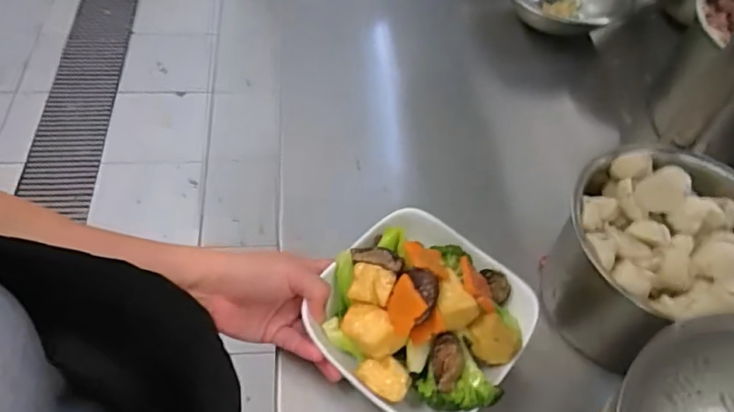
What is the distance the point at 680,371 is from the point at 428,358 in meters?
0.166

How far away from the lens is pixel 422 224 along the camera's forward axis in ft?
1.568

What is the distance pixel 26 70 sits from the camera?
1873 mm

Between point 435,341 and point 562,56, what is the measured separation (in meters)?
0.584

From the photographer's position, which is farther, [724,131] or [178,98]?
[178,98]

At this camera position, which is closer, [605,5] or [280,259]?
[280,259]

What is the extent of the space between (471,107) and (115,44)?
4.040 ft

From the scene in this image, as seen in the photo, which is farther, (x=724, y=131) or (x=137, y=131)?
(x=137, y=131)

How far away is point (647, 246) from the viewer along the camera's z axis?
1.401 feet

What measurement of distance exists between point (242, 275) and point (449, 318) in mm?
147

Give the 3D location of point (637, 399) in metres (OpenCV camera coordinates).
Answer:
(0.179, 0.129, 0.383)

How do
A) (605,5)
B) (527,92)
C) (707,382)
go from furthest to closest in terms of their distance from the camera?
(527,92), (605,5), (707,382)

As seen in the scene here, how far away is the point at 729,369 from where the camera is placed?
385mm

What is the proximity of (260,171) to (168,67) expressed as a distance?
489 mm

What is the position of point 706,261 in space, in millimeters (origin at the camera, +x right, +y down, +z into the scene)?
(253, 41, 434)

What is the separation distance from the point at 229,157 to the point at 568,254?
1420 mm

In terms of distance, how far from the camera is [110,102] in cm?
181.4

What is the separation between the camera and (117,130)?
1.768 meters

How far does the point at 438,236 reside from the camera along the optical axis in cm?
47.8

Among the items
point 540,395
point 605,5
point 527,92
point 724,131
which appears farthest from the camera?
point 527,92

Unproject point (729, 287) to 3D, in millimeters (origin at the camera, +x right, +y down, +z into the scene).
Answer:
(245, 55, 393)

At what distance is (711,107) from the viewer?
17.94 inches

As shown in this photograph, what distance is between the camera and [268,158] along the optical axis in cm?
174.2
